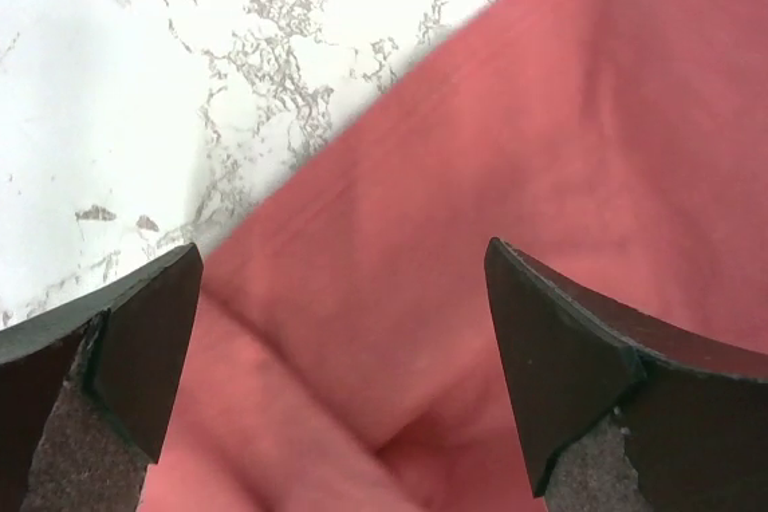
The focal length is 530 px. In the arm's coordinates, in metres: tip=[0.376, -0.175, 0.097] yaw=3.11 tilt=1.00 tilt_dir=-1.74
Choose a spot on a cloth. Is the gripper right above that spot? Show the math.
Cloth: pixel (585, 126)
Spot straight below the gripper: (305, 255)
Gap right in the picture ≈ 0.139 m
Gap up in the picture ≈ 0.062 m
Picture right, in the arm's axes = (cos(yaw), sin(yaw)) = (cos(3.11), sin(3.11)) = (-1.000, 0.032)
Picture up, in the arm's axes = (-sin(yaw), cos(yaw)) = (-0.032, -1.000)
Move = gap right × picture right + gap up × picture up = 0.139 × (-1.000, 0.032) + 0.062 × (-0.032, -1.000) = (-0.141, -0.058) m
Goal = tip + move = (0.376, -0.175) + (-0.141, -0.058) = (0.235, -0.233) m
Distance to move = √((-0.141)² + (-0.058)²) = 0.152 m
Lined up (within 0.02 m)? 0.152 ≥ 0.02, so no
